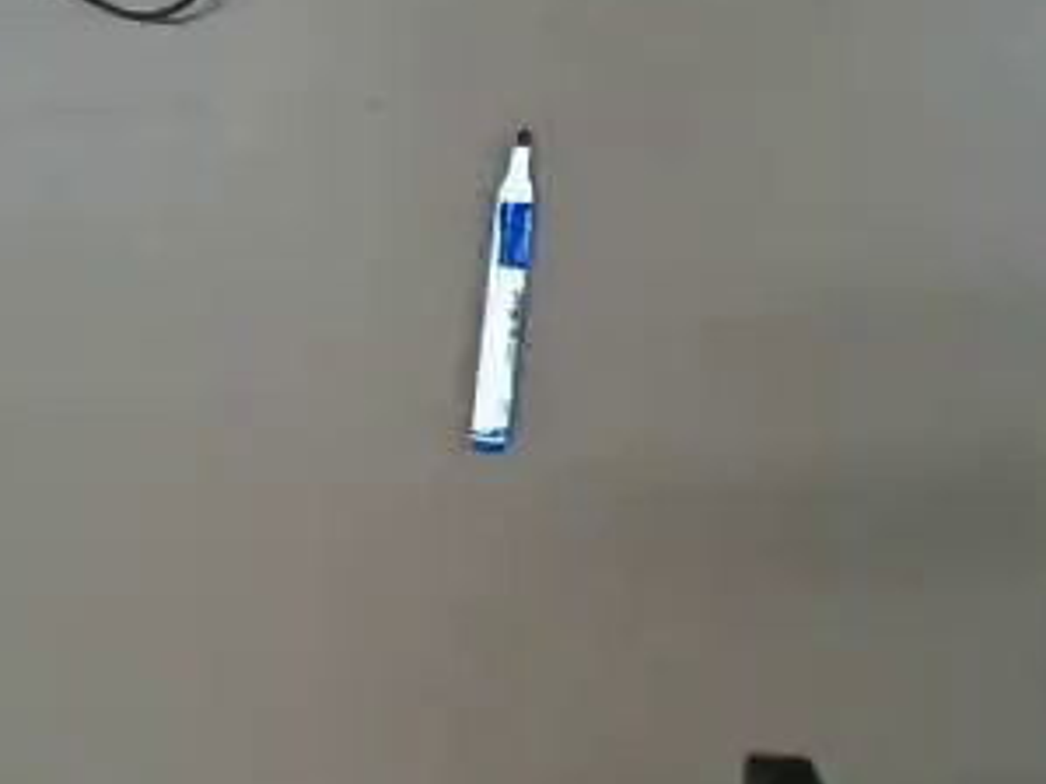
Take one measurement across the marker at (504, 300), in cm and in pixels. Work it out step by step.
Physical span ≈ 13.8 cm
Endpoints: (488, 450), (523, 130)
Span in the image = √((523 − 488)² + (450 − 130)²) = 322 px
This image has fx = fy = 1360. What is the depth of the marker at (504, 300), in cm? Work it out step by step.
Depth = focal length × physical span ÷ span in the image = 1360 × 13.8 ÷ 322 = 58.3 cm
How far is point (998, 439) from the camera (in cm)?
58.4
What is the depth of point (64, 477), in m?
0.607
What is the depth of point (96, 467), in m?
0.605
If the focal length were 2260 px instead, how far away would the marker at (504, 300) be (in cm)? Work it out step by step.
Depth = focal length × physical span ÷ span in the image = 2260 × 13.8 ÷ 322 = 96.9 cm
